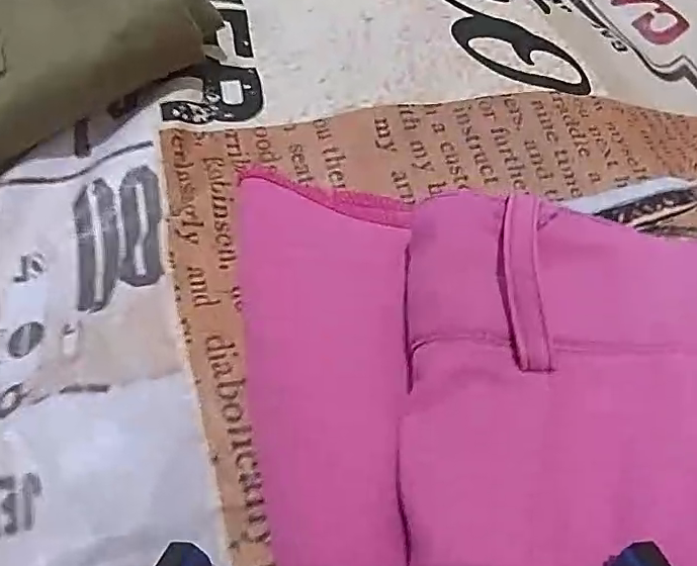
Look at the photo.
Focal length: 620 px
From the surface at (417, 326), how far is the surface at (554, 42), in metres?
Approximately 0.190 m.
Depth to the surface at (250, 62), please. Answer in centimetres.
Its depth is about 23.5 cm.
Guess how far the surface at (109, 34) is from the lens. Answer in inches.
It's roughly 7.3 in from the lens.
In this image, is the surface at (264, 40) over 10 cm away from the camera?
yes
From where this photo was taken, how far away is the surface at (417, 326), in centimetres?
Its depth is about 14.5 cm.
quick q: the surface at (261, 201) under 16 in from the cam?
yes
